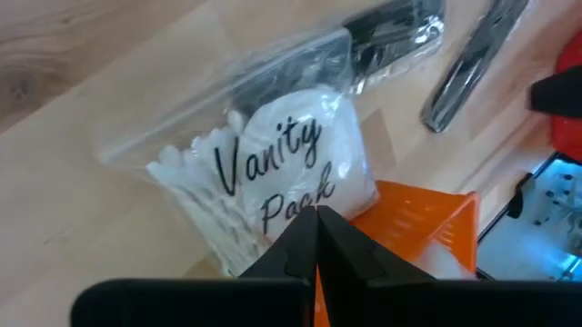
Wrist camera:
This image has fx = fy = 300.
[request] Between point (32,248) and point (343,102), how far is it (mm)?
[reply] About 124 millimetres
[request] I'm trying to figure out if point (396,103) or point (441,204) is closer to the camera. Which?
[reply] Point (441,204)
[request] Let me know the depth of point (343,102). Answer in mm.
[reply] About 118 millimetres
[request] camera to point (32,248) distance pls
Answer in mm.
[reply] About 101 millimetres
